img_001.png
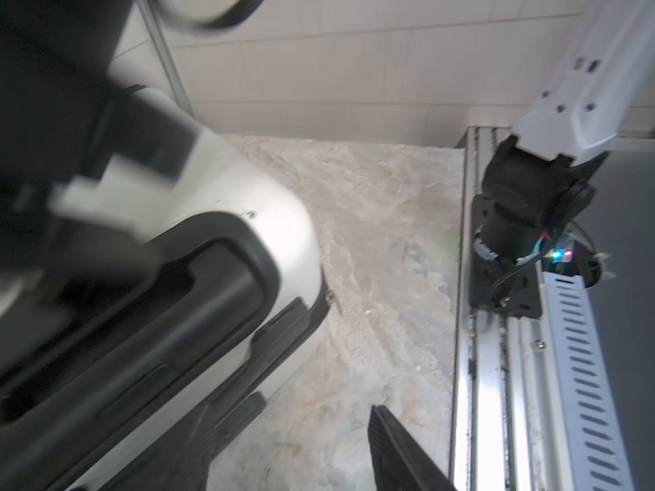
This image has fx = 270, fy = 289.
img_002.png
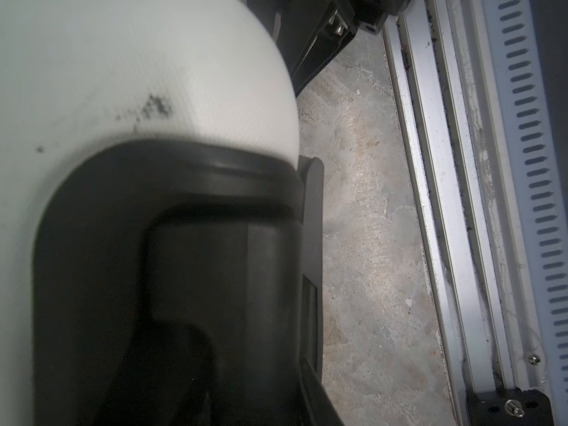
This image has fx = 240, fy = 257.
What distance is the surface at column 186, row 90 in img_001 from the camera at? Roughly 73.2cm
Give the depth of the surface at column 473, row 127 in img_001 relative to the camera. Roughly 59.6cm
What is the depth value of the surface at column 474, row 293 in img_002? Roughly 28.0cm
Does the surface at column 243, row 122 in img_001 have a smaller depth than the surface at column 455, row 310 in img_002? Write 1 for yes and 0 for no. 0
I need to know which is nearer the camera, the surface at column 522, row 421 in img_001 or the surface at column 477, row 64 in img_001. The surface at column 522, row 421 in img_001
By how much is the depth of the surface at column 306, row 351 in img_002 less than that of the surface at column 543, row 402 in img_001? 16.5cm
